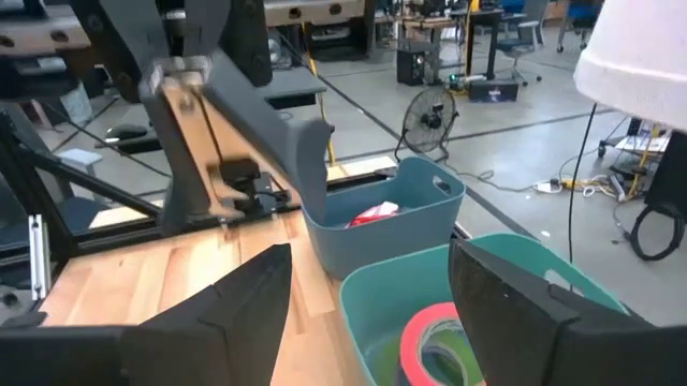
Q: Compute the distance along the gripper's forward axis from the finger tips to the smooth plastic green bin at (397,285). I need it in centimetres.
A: 29 cm or so.
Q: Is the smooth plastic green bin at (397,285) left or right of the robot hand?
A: Looks like right.
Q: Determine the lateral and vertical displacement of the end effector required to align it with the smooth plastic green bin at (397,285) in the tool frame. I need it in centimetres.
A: It's 6 cm right and 22 cm down.
